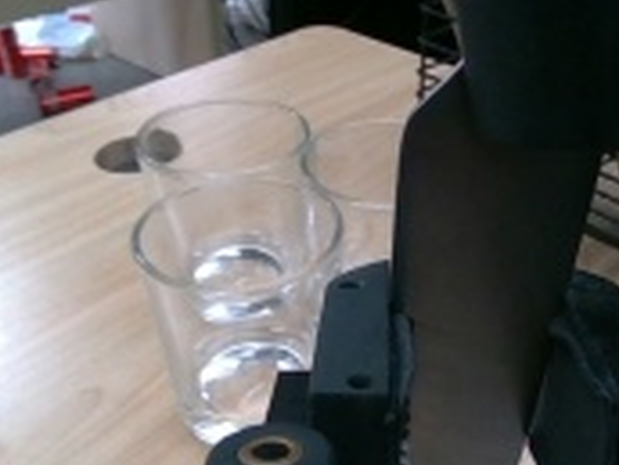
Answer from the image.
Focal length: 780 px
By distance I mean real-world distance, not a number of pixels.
How far is pixel <448, 380> to pixel <617, 246>? No need to be exact.
Answer: 30 cm
Let me know how far beyond pixel <448, 380> pixel <84, 293> sits along the viewing direction. No need to be exact.
Answer: 30 cm
What's the depth of pixel <131, 416> in this frame? No need to be exact.
Answer: 32 cm
